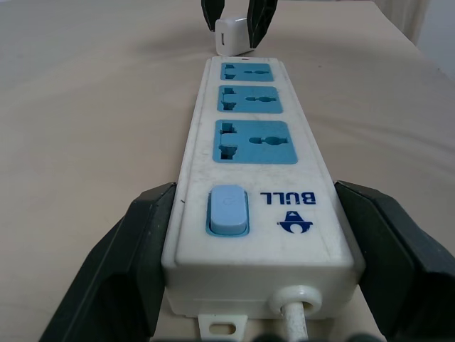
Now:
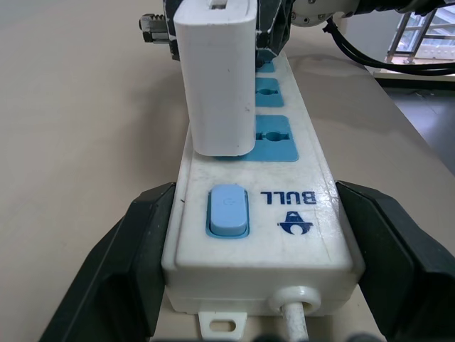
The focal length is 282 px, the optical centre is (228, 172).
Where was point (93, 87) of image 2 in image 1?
[163, 107]
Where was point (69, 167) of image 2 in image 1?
[141, 184]
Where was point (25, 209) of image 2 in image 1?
[102, 221]
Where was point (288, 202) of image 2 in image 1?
moved
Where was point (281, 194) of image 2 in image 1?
moved
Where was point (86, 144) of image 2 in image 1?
[157, 162]
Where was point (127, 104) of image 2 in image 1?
hidden
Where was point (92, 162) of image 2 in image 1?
[162, 180]
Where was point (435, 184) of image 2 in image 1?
out of view
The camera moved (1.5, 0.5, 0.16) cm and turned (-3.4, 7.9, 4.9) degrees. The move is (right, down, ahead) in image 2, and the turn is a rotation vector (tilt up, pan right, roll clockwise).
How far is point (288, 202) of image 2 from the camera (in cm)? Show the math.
Same point in image 1: it moved, so can't triangulate
Estimated depth ~ 9.4 cm
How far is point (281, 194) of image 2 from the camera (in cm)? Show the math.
Same point in image 1: it moved, so can't triangulate
Estimated depth ~ 9.7 cm
